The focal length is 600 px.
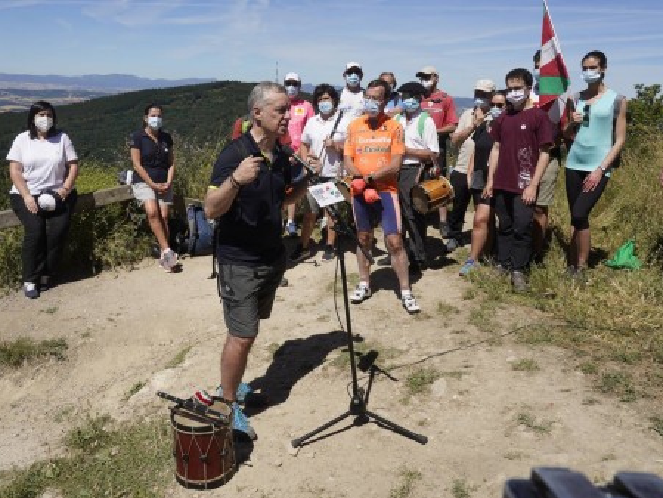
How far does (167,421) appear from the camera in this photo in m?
4.06

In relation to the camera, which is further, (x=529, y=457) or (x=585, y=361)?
(x=585, y=361)

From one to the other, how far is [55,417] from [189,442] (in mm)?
2002

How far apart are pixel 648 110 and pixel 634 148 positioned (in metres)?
2.94

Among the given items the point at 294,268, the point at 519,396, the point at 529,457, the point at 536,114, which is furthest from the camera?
the point at 294,268

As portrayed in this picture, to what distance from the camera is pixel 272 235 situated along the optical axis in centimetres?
372

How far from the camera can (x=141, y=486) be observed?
345cm

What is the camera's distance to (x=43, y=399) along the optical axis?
4.95m

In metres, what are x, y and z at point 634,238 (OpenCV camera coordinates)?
(3.30, -0.11, 6.84)

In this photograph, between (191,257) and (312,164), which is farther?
(191,257)

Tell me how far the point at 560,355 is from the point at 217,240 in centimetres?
264

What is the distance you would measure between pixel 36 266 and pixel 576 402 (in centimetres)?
541

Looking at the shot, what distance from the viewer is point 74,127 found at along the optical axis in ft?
132

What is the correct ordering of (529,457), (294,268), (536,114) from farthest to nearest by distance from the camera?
1. (294,268)
2. (536,114)
3. (529,457)

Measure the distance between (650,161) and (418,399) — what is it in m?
6.69

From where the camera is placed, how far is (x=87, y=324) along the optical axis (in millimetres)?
5827

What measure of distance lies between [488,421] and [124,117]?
44.0 m

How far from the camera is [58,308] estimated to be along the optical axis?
610cm

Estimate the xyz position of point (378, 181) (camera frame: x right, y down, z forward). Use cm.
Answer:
(41, -60, 538)

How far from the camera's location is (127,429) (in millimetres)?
4079

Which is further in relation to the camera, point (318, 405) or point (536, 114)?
point (536, 114)

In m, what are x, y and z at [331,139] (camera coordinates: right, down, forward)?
(-0.01, -1.18, 6.53)

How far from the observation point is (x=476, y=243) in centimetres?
627
